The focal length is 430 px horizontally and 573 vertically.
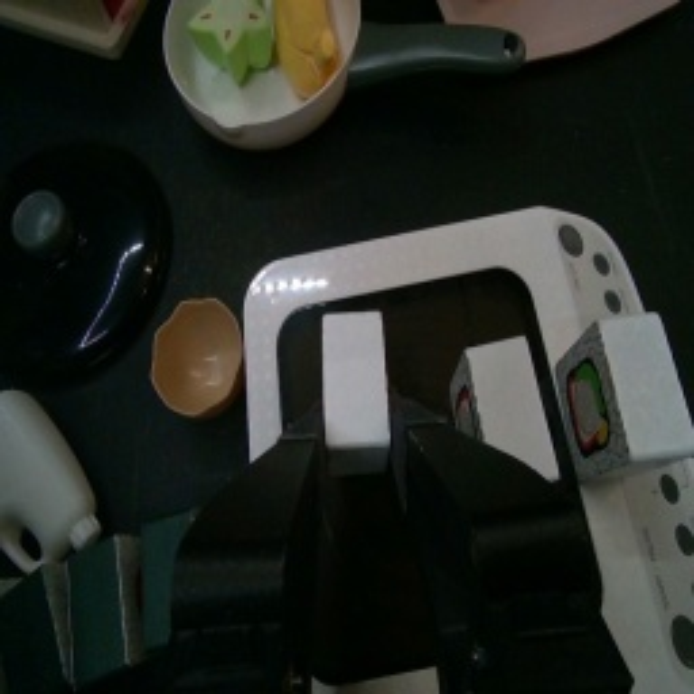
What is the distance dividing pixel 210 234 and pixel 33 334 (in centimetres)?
9.9

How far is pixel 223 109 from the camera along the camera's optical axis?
10.38 inches

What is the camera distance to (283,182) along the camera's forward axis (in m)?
0.254

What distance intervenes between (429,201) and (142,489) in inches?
7.55

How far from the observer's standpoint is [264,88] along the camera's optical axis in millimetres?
266

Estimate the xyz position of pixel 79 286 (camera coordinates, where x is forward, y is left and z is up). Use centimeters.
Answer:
(22.5, 14.4, 2.6)

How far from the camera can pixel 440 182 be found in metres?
0.247

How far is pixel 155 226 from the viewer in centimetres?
23.9

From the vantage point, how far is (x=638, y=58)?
0.868 feet

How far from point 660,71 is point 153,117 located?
1.051 feet

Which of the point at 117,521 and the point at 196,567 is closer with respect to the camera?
the point at 196,567

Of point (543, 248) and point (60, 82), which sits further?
point (60, 82)

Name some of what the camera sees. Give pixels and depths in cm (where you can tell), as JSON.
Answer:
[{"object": "white tray", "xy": [407, 275]}, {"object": "orange cup", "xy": [193, 356], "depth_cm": 21.2}, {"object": "black lid", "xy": [71, 231]}]

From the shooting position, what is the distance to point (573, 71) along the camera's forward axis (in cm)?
26.5

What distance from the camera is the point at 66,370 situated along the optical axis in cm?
22.2

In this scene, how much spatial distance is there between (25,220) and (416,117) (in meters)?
0.222

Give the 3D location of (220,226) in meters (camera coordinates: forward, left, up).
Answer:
(0.249, 0.075, 0.054)

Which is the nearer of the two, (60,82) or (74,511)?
(74,511)
